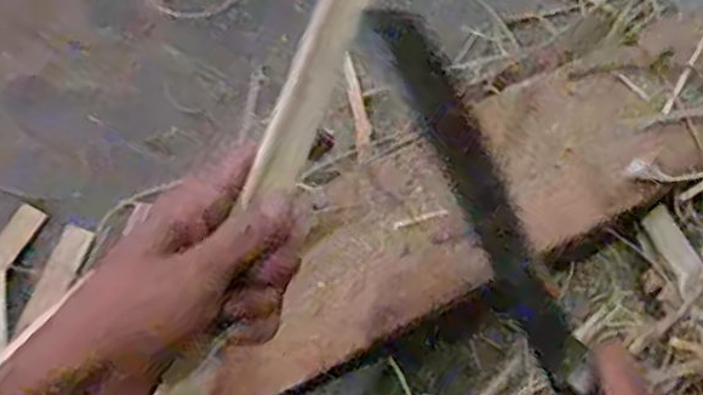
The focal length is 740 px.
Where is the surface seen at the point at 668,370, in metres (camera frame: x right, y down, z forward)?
(0.226, 0.124, 0.498)

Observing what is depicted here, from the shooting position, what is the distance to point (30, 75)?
720mm

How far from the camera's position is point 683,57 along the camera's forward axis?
0.52m

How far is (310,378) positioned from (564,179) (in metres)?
0.23

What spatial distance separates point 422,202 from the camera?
1.767ft

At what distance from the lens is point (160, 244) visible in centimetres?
35.3

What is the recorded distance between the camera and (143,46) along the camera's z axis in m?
0.73

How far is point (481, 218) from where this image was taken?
537 millimetres

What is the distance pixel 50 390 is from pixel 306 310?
0.22 metres

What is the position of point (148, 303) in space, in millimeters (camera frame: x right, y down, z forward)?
(-86, 47, 353)

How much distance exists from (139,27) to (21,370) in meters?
0.45

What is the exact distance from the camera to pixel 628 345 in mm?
522

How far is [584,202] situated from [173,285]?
0.30 metres

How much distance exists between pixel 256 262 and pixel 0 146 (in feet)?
1.36

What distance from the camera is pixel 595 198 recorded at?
1.709ft

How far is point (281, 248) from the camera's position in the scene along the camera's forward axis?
375 millimetres

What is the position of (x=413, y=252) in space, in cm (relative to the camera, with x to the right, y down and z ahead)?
(4.8, 4.0, 53.7)
